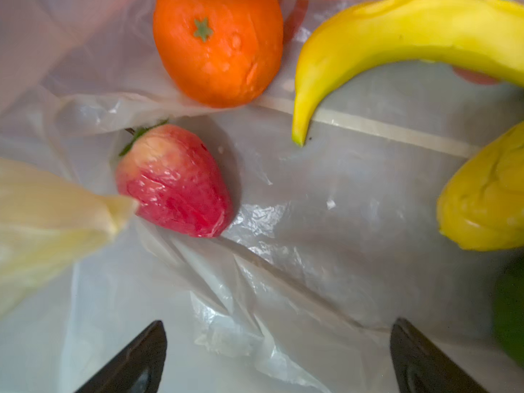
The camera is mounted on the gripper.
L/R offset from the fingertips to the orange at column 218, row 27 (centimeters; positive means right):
-2.9
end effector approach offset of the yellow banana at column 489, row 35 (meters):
0.079
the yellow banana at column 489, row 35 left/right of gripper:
right
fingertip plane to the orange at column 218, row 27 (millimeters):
94
